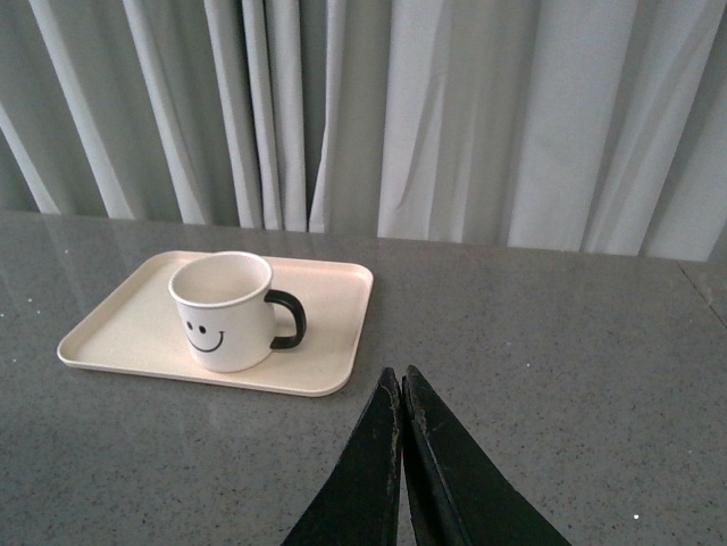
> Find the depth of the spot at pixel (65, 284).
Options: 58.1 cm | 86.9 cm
58.1 cm
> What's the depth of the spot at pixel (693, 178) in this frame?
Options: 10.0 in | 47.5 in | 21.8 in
21.8 in
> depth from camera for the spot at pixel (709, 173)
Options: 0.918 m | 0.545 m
0.545 m
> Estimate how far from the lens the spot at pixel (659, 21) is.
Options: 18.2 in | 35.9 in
18.2 in
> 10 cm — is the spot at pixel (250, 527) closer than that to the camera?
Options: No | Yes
No
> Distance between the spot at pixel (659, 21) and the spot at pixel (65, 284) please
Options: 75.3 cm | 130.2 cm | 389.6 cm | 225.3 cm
75.3 cm
